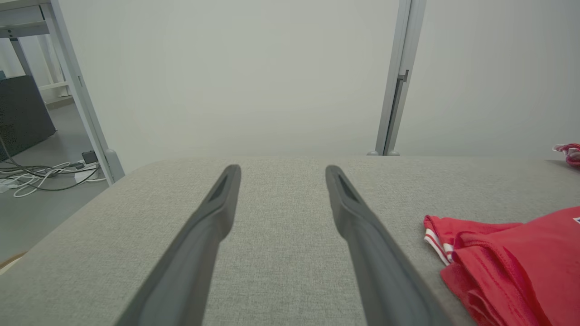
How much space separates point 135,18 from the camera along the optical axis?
25.14 inches

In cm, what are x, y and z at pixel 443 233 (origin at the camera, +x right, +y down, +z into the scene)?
(16.7, 8.5, 23.5)

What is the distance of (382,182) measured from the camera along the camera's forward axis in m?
0.362

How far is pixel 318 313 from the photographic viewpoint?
7.41 inches

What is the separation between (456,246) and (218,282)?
0.243 m

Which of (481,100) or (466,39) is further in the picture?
(481,100)

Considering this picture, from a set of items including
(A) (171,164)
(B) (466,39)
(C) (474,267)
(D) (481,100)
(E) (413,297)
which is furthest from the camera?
(D) (481,100)

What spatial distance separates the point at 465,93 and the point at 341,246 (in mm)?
707

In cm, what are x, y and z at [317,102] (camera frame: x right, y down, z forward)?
(9.2, -17.0, 71.2)

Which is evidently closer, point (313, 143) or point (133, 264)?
point (133, 264)

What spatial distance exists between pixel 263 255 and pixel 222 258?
0.045 meters

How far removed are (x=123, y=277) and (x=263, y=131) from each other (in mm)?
593

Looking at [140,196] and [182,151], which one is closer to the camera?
[140,196]

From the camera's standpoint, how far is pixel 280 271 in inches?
8.82

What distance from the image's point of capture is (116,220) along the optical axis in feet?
1.017

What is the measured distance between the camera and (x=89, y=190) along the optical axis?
3.522ft

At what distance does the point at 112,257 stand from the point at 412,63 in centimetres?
79.3

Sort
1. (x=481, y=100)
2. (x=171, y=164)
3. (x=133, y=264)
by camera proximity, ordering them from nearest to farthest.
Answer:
(x=133, y=264) < (x=171, y=164) < (x=481, y=100)

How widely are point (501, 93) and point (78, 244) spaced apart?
1.048 meters

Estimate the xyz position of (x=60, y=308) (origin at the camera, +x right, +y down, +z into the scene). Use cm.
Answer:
(-21.8, 14.7, 19.6)

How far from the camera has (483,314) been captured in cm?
16.3

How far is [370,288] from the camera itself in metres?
0.061

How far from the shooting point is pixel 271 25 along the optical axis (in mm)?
626
